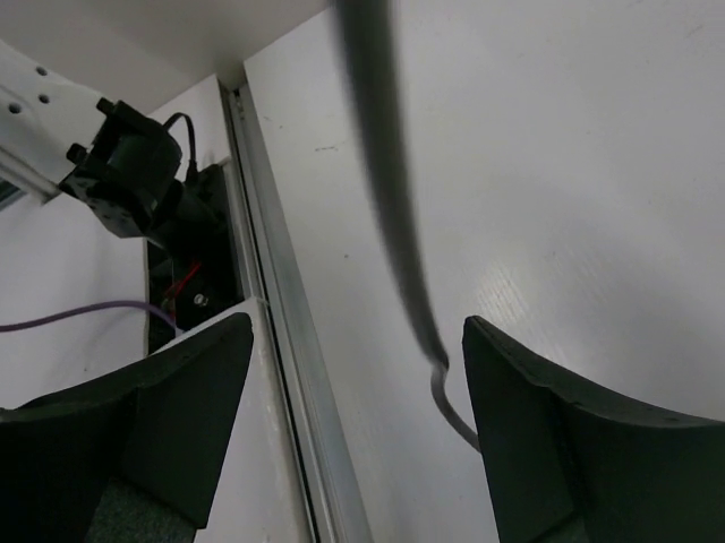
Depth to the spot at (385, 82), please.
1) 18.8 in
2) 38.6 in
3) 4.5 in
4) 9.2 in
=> 1) 18.8 in
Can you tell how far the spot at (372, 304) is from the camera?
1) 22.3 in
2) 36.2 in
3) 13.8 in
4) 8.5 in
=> 3) 13.8 in
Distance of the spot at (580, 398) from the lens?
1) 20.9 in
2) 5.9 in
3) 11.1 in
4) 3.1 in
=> 4) 3.1 in
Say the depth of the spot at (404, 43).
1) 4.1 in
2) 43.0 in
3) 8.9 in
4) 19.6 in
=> 4) 19.6 in
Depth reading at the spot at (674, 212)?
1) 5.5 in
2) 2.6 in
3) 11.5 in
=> 3) 11.5 in
